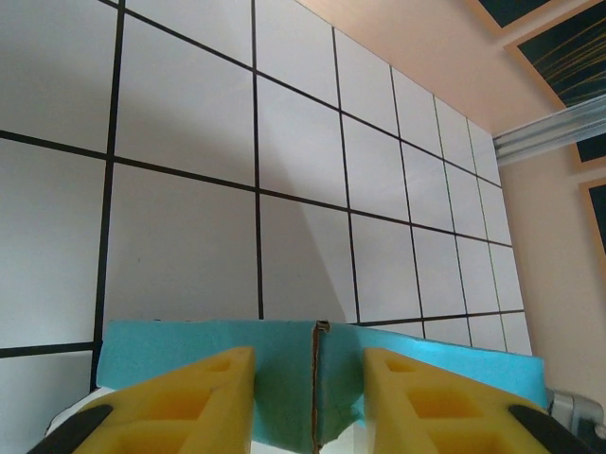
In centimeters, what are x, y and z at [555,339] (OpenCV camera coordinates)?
(38.9, 16.9, 56.8)

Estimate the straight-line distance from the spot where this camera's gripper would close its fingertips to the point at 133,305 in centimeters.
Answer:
14.0

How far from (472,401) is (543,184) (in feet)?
2.18

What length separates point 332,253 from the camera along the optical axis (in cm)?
31.2

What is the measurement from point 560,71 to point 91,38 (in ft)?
1.75

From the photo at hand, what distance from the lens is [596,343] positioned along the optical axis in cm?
53.4

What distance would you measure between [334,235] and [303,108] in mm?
115

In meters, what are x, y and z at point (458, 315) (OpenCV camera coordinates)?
(0.183, 0.101, 0.434)

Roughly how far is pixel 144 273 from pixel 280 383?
0.15 metres

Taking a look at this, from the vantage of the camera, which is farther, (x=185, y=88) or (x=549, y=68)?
(x=549, y=68)

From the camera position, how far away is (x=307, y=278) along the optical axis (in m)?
0.29

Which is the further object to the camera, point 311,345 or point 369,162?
point 369,162

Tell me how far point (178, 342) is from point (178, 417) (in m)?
0.06

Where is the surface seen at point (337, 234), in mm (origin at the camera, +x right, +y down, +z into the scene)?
(31, 4, 321)

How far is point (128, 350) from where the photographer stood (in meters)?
0.16

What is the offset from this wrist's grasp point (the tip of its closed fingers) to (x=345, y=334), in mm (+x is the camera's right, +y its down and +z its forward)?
(10, -8, 1)

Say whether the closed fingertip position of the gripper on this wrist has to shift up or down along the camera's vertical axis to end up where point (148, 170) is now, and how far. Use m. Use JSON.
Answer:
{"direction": "up", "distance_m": 0.069}

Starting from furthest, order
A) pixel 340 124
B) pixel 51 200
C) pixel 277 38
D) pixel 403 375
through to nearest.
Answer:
pixel 340 124, pixel 277 38, pixel 51 200, pixel 403 375

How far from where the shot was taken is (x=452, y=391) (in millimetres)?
70

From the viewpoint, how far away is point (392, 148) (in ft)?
1.35

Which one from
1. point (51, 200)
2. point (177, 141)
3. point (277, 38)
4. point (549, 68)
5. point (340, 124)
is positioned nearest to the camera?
point (51, 200)

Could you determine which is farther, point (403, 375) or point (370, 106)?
point (370, 106)

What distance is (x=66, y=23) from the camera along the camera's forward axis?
0.678ft

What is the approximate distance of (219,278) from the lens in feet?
0.78

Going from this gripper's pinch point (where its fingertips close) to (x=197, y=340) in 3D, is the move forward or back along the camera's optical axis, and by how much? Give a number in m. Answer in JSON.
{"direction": "forward", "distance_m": 0.026}

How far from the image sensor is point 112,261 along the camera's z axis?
0.646ft

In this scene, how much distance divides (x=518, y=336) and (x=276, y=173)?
46.1 centimetres
